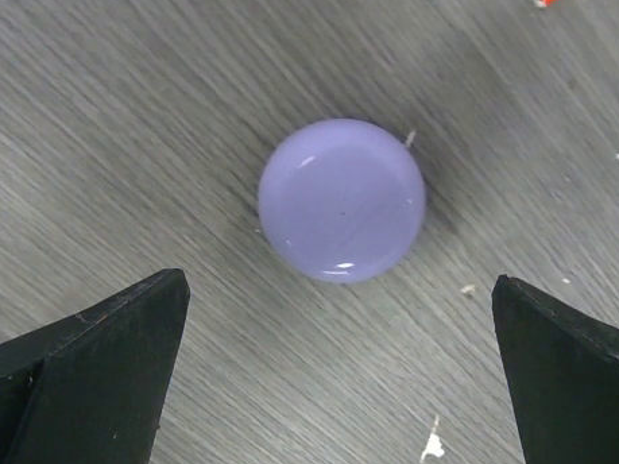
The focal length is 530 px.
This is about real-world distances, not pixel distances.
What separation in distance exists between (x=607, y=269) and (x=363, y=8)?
0.119 meters

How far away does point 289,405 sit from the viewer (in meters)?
0.197

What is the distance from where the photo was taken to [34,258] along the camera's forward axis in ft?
0.582

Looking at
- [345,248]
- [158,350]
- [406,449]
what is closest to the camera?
[158,350]

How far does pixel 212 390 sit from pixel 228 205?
2.80 inches

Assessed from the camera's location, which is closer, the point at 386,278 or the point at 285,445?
the point at 386,278

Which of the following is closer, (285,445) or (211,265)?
(211,265)

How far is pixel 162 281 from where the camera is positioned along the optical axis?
13.7 centimetres

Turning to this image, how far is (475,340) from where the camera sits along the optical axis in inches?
7.31

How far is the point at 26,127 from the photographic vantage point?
0.162m

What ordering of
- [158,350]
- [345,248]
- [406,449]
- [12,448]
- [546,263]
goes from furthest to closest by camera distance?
[406,449] > [546,263] > [345,248] > [158,350] > [12,448]

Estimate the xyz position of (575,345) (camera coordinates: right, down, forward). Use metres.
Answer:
(0.049, 0.021, 0.095)

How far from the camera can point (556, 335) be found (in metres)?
0.103

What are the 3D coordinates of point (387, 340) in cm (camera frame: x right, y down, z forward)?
(2.8, 3.8, 18.6)

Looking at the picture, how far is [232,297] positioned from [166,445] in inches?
2.73

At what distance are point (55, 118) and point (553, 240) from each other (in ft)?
0.530

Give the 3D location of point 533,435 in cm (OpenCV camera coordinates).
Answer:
(5.0, 4.6, 11.6)

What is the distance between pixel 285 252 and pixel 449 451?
11.2 cm

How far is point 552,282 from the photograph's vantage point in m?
0.177

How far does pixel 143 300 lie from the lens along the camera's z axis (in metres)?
0.122

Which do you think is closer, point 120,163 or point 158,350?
point 158,350

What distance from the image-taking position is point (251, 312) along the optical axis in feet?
0.601
